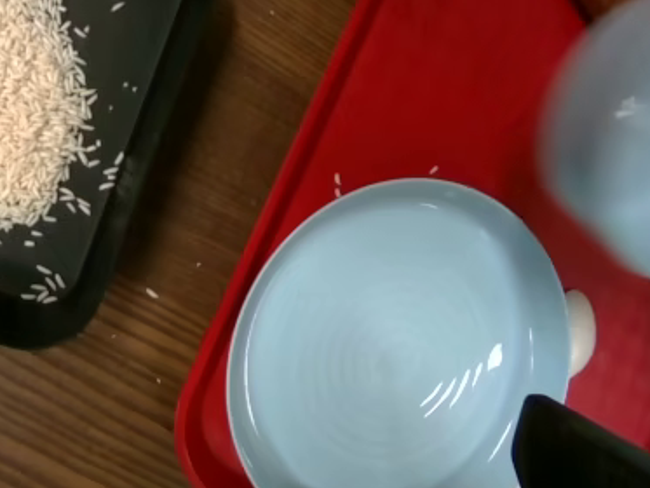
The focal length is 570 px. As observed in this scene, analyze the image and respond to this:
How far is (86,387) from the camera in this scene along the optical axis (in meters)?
0.249

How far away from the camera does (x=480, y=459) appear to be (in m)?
0.318

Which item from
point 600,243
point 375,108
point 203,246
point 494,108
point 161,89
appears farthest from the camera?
point 600,243

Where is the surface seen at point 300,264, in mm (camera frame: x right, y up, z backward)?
(-13, -10, -275)

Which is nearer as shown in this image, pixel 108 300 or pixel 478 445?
pixel 108 300

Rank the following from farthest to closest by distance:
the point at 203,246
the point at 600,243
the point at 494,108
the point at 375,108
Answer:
1. the point at 600,243
2. the point at 494,108
3. the point at 375,108
4. the point at 203,246

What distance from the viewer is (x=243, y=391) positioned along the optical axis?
0.885 feet

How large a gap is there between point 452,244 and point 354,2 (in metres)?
0.131

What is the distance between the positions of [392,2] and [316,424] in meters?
0.214

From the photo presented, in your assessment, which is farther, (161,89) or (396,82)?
(396,82)

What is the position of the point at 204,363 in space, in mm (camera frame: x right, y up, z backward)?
(-56, -55, -260)

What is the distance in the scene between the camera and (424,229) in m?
0.298

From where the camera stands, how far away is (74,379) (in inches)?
9.69

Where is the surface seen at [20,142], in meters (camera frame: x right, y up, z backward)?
(-0.129, 0.043, -0.222)

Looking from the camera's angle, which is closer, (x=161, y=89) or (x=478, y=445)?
(x=161, y=89)

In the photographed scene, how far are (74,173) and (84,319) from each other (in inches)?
2.50

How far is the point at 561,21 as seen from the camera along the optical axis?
32.0cm

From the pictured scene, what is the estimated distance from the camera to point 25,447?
0.241 metres

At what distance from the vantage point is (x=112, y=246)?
23.5cm

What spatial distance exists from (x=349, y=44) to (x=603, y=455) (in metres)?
0.232

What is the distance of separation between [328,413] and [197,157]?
5.65 inches

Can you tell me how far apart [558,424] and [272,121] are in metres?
0.206

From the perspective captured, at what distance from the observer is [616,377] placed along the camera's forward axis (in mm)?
358
